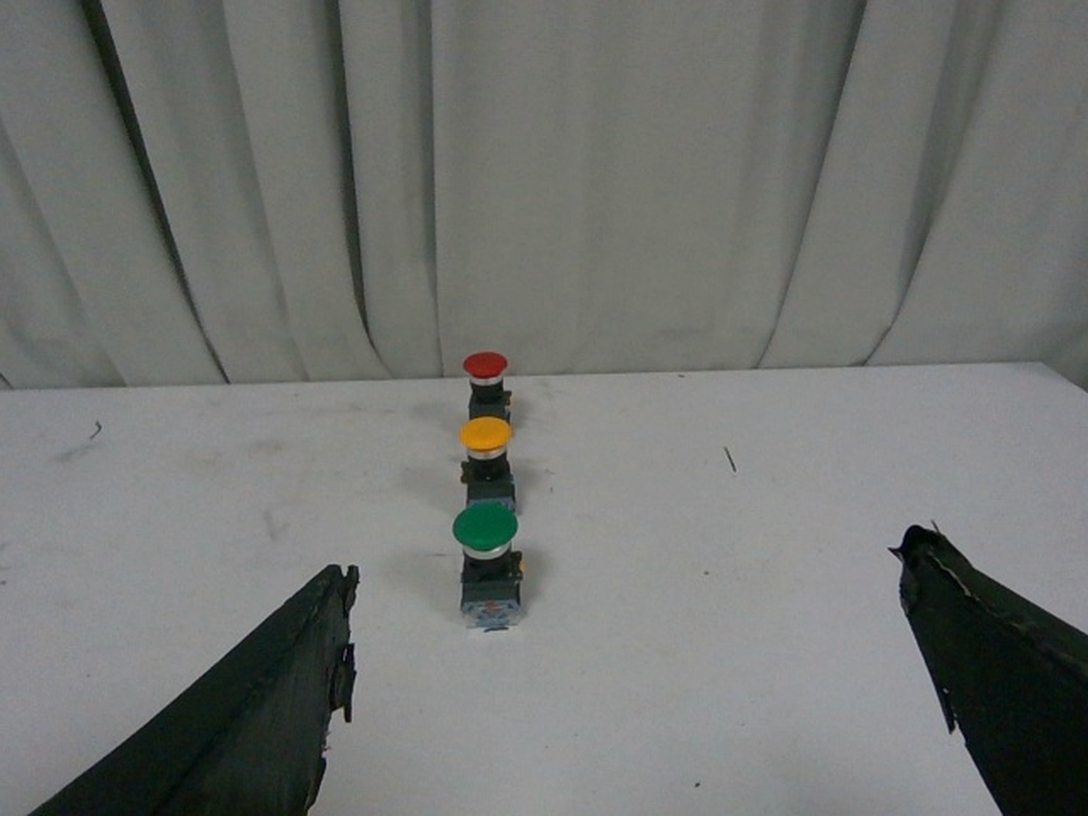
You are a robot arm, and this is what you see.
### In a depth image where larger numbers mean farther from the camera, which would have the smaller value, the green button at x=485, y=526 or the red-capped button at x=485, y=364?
the green button

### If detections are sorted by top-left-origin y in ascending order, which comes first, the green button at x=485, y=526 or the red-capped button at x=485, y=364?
the red-capped button

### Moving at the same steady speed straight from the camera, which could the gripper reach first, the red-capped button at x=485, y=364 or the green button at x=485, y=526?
the green button

